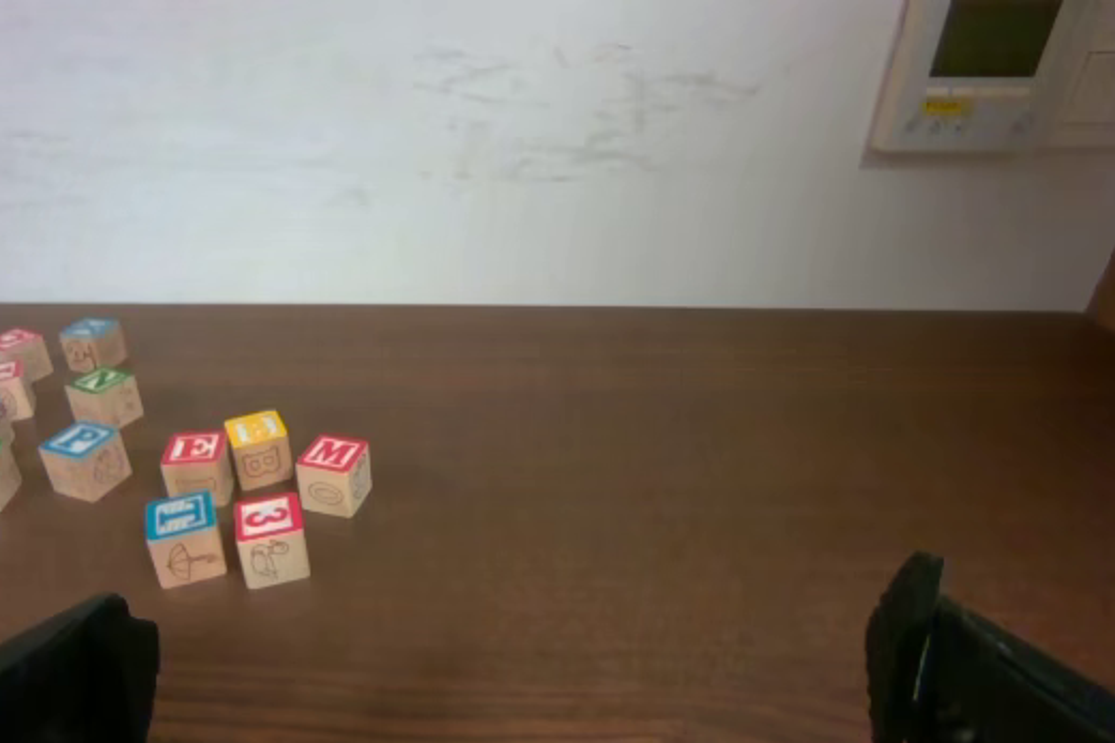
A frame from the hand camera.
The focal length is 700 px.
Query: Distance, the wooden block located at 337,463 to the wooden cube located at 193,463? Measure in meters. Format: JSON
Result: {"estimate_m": 0.077}
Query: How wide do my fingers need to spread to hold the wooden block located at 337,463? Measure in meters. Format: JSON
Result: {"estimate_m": 0.037}
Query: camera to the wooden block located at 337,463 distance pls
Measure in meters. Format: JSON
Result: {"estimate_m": 0.367}
